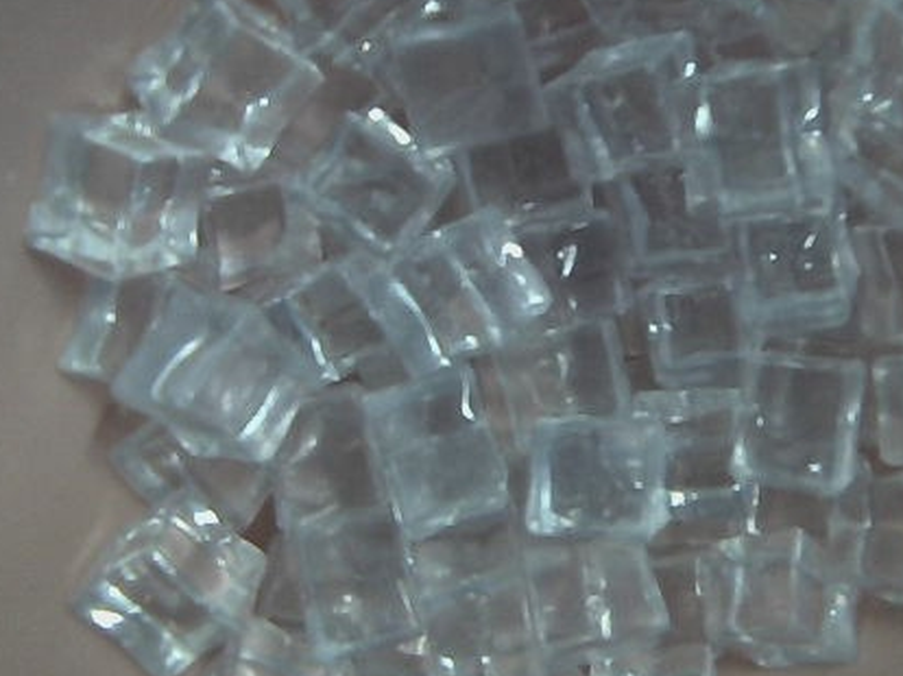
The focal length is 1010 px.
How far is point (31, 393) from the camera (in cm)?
17.8
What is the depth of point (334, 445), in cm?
18.2
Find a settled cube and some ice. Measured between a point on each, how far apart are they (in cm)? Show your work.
Settled cube: at (114, 210), depth ≈ 17.5 cm
Ice: at (221, 83), depth ≈ 17.6 cm
Difference across the image ≈ 2.9 cm
Depth difference = 17.6 - 17.5 = 0.1 cm
Straight-line distance = √(difference across the image² + depth difference²) = √(2.9² + 0.1²) = 2.9 cm
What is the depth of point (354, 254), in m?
0.18
